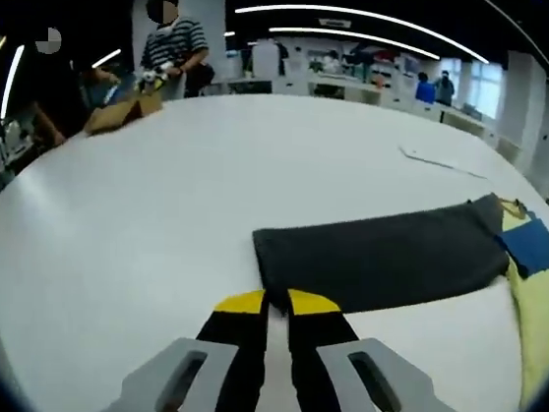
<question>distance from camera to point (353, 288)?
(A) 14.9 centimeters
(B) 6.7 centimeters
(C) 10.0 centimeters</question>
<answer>(A)</answer>
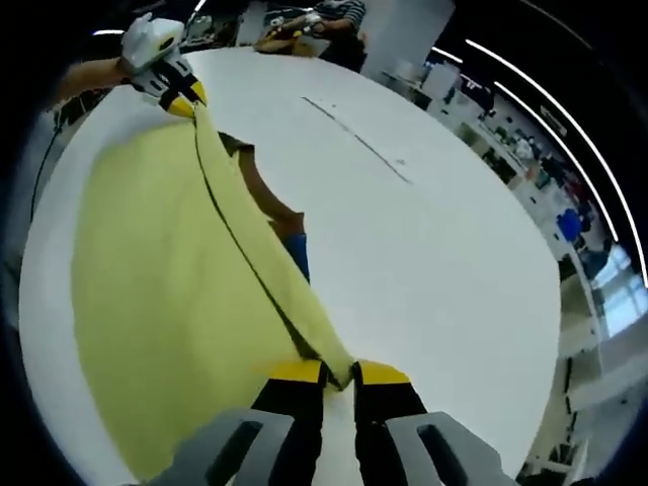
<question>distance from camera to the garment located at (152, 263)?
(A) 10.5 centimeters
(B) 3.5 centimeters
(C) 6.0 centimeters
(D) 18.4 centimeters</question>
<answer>(A)</answer>
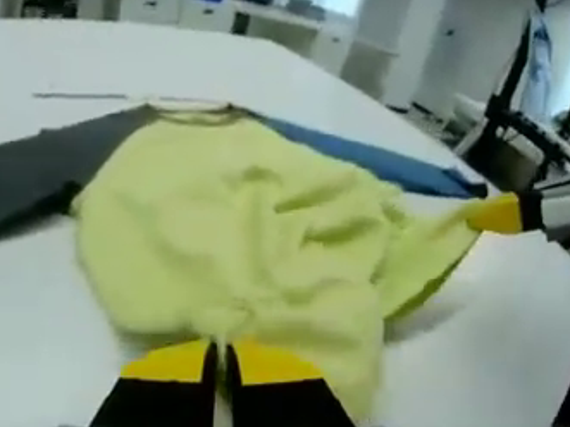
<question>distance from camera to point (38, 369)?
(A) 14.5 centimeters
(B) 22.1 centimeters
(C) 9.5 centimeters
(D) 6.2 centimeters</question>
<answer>(A)</answer>
